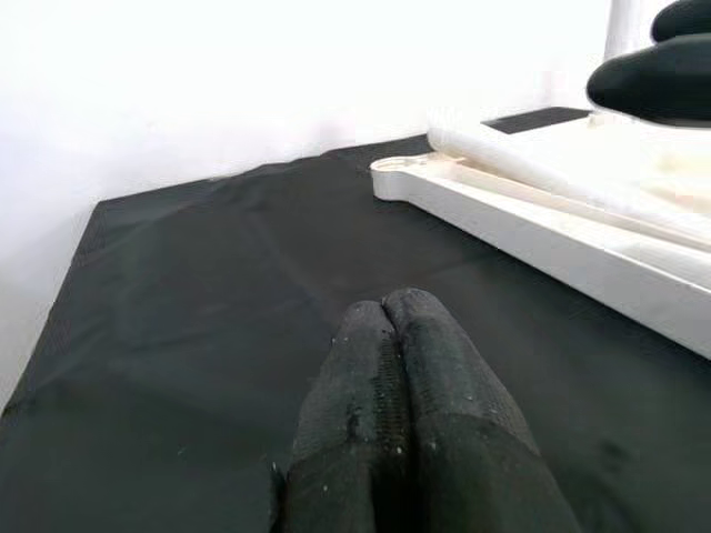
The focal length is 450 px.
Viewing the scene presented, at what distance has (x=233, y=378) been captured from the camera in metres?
0.278

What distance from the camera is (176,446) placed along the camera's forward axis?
0.774 ft

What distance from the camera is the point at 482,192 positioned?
1.320 feet

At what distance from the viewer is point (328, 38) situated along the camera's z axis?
622mm

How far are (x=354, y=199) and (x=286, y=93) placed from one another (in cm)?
22.9

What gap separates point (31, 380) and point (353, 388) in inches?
12.54

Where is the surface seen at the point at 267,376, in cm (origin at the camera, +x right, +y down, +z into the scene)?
(-5.6, 6.8, 27.6)

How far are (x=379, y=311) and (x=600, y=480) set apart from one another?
170mm

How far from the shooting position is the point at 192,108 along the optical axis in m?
0.596

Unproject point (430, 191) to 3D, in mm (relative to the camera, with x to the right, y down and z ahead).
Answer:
(67, -70, 424)

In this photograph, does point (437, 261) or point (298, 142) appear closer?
point (437, 261)

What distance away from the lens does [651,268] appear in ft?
0.802

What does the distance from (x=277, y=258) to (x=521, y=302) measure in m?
0.217

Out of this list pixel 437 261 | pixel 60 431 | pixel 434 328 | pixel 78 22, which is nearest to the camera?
pixel 434 328

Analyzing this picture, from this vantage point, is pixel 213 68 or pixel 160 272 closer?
pixel 160 272

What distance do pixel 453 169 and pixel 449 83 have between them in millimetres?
349

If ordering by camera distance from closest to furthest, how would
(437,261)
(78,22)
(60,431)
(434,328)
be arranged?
(434,328) < (60,431) < (437,261) < (78,22)

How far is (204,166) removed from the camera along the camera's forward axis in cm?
63.4

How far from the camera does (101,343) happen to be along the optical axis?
1.060 feet

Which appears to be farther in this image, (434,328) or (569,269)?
(569,269)

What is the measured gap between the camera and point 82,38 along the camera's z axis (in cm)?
51.3

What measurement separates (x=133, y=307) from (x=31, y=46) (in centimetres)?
35.3

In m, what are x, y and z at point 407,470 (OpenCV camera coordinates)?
(0.006, 0.027, 0.061)
